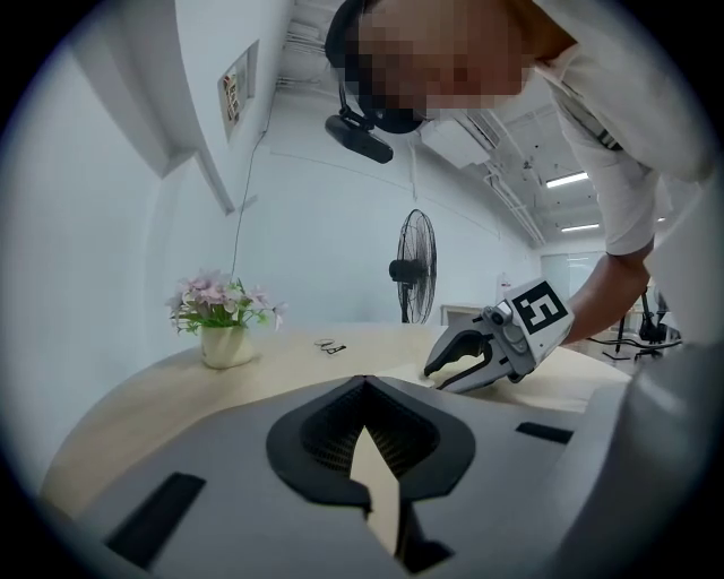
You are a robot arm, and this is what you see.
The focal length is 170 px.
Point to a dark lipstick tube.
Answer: not in frame
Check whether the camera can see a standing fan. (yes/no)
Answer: yes
